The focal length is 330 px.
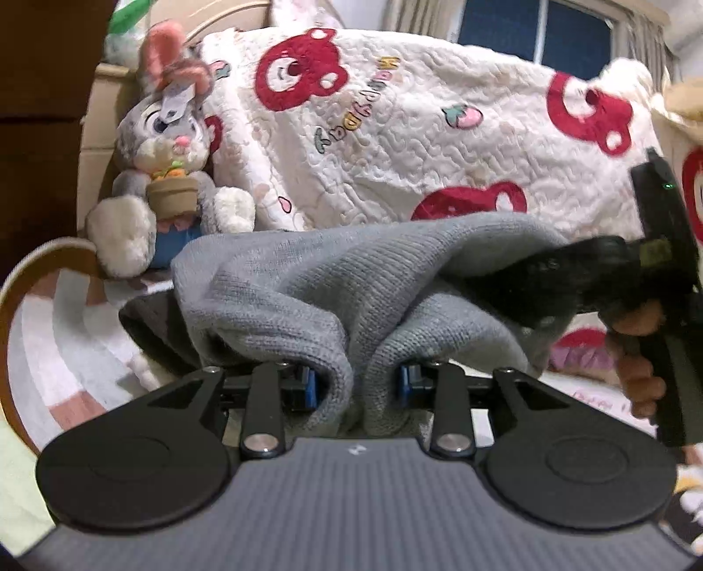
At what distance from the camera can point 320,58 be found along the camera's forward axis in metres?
0.59

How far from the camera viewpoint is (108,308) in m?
0.36

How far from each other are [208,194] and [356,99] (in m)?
0.32

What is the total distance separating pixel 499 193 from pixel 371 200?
0.23 m

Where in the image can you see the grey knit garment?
(365, 281)

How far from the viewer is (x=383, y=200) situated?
58.3 centimetres

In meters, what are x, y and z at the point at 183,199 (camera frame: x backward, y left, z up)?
(-0.464, 0.271, 0.114)

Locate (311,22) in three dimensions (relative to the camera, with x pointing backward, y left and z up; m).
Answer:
(-1.076, 0.180, 1.033)

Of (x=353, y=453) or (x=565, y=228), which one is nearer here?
(x=353, y=453)

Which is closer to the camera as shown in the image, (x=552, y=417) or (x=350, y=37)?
(x=552, y=417)

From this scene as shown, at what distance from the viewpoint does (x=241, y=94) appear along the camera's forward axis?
627 millimetres

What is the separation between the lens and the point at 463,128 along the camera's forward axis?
519 millimetres

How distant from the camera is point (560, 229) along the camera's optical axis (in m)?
0.49

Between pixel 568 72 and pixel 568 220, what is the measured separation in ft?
7.16

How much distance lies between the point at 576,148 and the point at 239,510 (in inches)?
25.50

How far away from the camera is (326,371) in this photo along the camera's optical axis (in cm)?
10.2

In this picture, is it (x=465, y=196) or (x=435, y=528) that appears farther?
(x=465, y=196)

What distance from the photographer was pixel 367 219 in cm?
59.8
